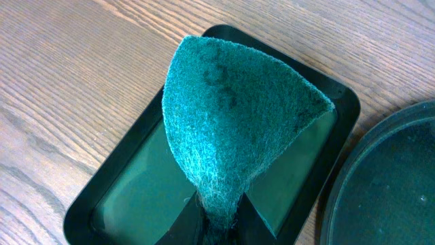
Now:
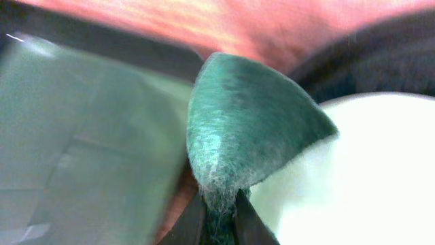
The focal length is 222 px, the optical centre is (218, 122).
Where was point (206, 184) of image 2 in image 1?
moved
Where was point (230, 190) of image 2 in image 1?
moved
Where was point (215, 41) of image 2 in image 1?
[337, 76]
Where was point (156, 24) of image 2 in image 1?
[300, 55]
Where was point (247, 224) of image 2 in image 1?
on the gripper
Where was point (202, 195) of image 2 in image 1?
on the gripper
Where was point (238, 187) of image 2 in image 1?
on the gripper
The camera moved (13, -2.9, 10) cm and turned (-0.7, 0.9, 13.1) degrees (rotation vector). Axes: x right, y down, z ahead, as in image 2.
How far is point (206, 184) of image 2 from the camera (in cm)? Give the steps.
In image 1: it moved, so can't triangulate
Estimated depth ≈ 7.6 cm
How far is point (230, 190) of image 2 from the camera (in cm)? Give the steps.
In image 1: it moved, so can't triangulate
Estimated depth ≈ 7.7 cm
